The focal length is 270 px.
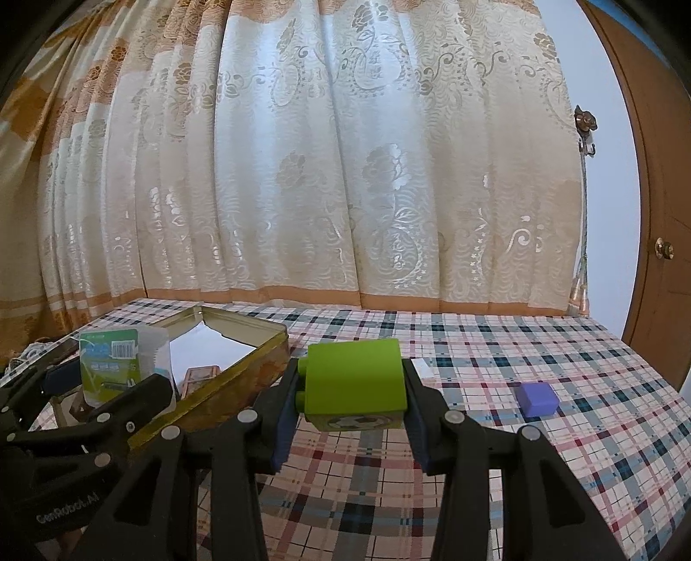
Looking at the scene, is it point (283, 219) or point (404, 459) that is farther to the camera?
point (283, 219)

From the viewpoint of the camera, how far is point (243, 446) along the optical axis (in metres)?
0.061

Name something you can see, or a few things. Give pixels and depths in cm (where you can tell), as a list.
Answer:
- purple cube [538, 399]: 20.4 cm
- desk [497, 345]: 35.3 cm
- brown door [661, 216]
- tin [259, 367]: 26.5 cm
- floral curtain [324, 173]: 41.8 cm
- green toy block [354, 376]: 9.8 cm

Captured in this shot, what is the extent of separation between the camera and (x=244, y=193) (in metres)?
0.468

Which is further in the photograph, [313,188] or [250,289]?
[250,289]

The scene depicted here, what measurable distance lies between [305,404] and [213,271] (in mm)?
532

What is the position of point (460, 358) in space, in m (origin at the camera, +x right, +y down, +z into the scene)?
(0.150, 0.083, 0.329)

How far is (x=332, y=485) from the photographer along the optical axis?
162 mm

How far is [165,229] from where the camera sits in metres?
0.520

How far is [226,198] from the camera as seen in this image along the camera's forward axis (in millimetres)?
458

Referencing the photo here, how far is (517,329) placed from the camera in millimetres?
400

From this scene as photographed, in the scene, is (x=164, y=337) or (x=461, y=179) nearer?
(x=164, y=337)

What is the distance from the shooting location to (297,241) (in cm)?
49.1

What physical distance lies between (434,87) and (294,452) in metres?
0.581

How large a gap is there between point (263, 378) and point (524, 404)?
0.284m

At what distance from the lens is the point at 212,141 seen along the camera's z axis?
424 mm

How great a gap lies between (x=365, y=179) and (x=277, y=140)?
0.197m

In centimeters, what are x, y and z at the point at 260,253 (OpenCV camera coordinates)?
(-18.0, -8.8, 51.8)
